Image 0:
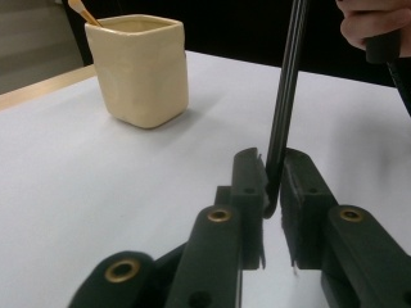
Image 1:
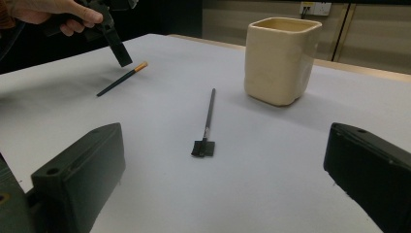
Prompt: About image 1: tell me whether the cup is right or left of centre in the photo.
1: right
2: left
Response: 1

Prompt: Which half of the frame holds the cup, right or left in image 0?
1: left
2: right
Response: 1

